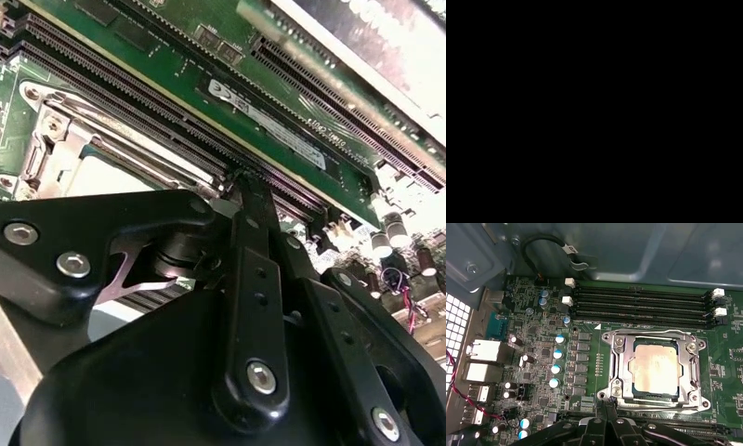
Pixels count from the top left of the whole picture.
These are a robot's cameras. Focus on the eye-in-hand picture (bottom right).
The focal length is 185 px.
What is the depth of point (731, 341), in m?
0.184
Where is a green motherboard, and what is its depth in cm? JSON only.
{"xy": [538, 353], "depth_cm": 18.2}
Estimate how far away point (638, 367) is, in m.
0.170
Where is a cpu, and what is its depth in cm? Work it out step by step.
Pixel: (654, 368)
Opposite edges: (628, 366), (678, 371)
Apparent size = √((678 - 628)² + (371 - 366)²) = 50 px
True size ≈ 4.6 cm
Depth = focal length · true size / apparent size = 185 · 4.6 / 50 = 17.0 cm
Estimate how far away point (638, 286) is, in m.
0.200
